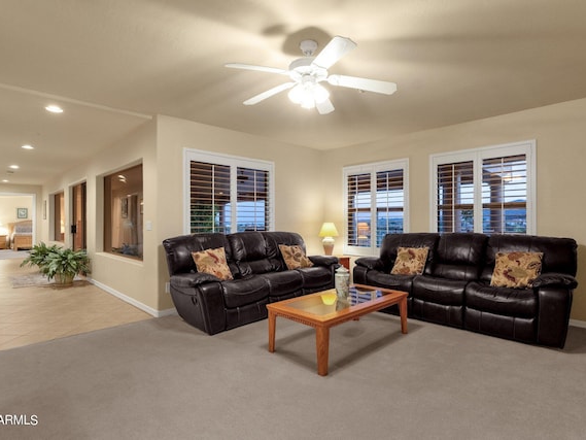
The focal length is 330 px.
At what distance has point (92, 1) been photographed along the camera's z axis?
2.04 metres

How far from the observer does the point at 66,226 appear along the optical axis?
7.85 metres

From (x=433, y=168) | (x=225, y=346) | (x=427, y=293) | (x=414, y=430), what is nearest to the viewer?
(x=414, y=430)

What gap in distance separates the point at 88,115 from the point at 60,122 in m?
0.58

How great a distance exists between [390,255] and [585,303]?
220 centimetres

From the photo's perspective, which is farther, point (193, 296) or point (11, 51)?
point (193, 296)

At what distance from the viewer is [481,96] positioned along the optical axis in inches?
142

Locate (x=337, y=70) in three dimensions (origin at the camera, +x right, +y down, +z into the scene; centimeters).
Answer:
(41, -137, 299)

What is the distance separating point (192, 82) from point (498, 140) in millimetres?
3867

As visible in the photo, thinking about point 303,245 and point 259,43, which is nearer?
point 259,43

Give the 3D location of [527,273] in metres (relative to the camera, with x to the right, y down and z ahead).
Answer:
(2.46, 0.56, 3.42)

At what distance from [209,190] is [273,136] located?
142 centimetres

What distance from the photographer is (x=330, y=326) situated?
2.60 m

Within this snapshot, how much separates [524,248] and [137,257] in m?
5.23

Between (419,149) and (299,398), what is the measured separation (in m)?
4.12

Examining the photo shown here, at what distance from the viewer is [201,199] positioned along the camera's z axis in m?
4.63

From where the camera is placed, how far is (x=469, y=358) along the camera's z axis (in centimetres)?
284

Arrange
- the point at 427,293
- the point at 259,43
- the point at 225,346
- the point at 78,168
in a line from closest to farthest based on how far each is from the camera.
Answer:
the point at 259,43
the point at 225,346
the point at 427,293
the point at 78,168

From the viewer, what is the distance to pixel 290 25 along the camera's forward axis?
2.30 meters

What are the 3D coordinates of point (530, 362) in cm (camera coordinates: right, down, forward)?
(200, 120, 275)

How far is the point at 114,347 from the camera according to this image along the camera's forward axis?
123 inches

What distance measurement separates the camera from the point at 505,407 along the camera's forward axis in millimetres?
2103

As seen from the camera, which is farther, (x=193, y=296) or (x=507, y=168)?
(x=507, y=168)
